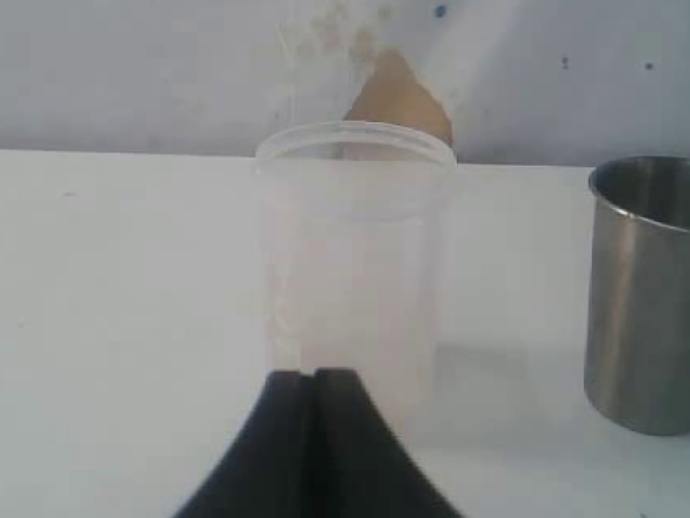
Operator: Between the frosted cup located at (357, 263) and the spot at pixel (267, 407), which is further from where the shot was taken?
Robot: The frosted cup located at (357, 263) is further.
Operator: Quick one: depth of the spot at pixel (303, 264) in cm?
Robot: It's 36.5 centimeters away.
Operator: Please tell me the depth of the spot at pixel (192, 4) as seen from the camera. In cm, please.
Robot: About 66.8 centimeters.
Operator: Compare the depth of the spot at pixel (529, 168) and the spot at pixel (642, 267). Which is farther?
Robot: The spot at pixel (529, 168) is further away.
